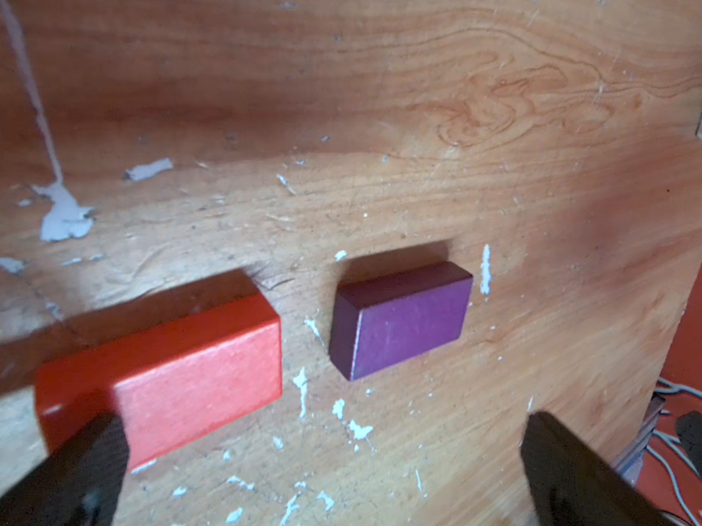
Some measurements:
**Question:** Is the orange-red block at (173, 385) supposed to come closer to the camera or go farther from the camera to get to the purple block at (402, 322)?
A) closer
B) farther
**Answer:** B) farther

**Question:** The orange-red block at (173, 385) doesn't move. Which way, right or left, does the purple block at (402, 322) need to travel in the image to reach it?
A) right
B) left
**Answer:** B) left

